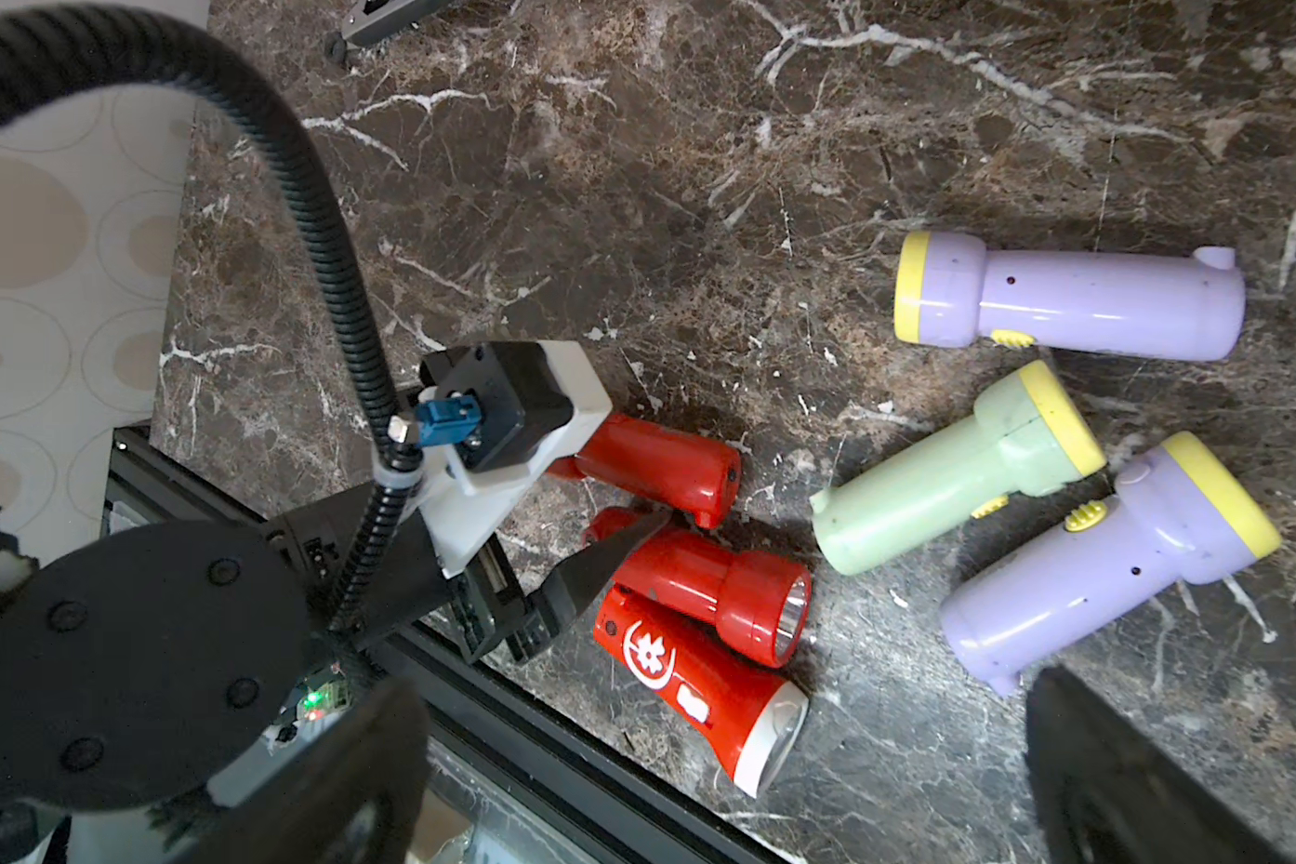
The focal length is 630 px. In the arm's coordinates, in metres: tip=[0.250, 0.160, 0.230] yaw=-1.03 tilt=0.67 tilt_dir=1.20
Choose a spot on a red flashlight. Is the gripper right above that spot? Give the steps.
Red flashlight: at (736, 701)
Spot straight below the gripper: (918, 503)
Offset right in the image ≈ -0.083 m
Offset up in the image ≈ -0.093 m
Image right, in the arm's axes = (cos(yaw), sin(yaw)) = (cos(-1.03), sin(-1.03)) = (0.515, -0.857)
Image up, in the arm's axes = (-sin(yaw), cos(yaw)) = (0.857, 0.515)
Move = offset right × image right + offset up × image up = -0.083 × (0.515, -0.857) + (-0.093) × (0.857, 0.515) = (-0.122, 0.023) m
Goal = tip + move = (0.250, 0.160) + (-0.122, 0.023) = (0.128, 0.183) m
Length of the move = √((-0.122)² + 0.023²) = 0.124 m
Lined up (within 0.02 m)? 0.124 ≥ 0.02, so no
